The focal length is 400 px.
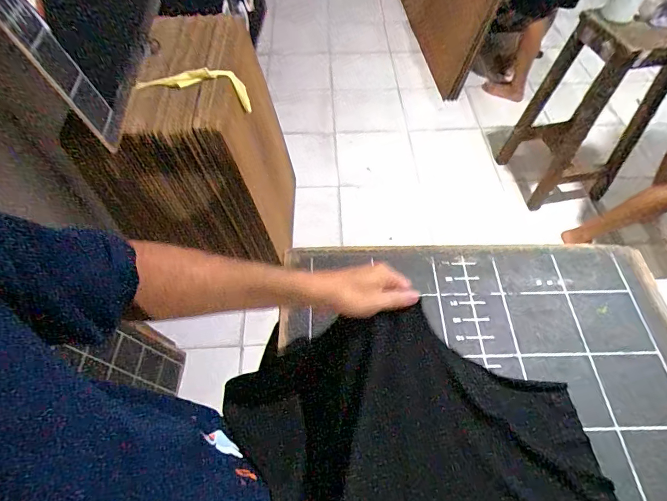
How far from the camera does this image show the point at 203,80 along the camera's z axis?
1.073 m

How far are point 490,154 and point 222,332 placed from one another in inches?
61.62

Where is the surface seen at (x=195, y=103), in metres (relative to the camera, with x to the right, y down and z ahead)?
(-0.357, -0.379, 1.042)

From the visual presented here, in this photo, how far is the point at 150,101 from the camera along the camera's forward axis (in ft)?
3.372

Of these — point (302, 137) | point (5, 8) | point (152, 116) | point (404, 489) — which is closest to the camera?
point (404, 489)

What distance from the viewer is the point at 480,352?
580 mm

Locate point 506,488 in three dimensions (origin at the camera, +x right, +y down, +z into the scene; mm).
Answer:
(205, 282, 477)

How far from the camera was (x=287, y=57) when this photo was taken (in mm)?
2513

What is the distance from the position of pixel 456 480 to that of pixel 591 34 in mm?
1608

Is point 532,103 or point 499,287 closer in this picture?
point 499,287

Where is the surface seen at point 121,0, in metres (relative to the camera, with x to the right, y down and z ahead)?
(-0.588, -0.693, 1.118)

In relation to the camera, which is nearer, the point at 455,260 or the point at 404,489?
the point at 404,489

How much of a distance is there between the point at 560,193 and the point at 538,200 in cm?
10.1

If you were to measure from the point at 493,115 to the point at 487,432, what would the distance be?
2009mm

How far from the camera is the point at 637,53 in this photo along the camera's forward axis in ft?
4.296

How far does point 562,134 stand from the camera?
174.2 cm

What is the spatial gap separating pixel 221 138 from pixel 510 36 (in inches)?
74.16

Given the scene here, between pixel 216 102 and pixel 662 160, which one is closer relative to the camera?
pixel 216 102

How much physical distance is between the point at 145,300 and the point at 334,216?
1.605m

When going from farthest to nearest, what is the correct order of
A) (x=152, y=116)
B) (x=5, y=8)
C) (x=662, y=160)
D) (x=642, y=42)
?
(x=662, y=160)
(x=642, y=42)
(x=152, y=116)
(x=5, y=8)

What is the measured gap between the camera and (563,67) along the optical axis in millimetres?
1575

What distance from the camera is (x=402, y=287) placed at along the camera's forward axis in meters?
0.494

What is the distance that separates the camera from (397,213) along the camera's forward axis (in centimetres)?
208.0
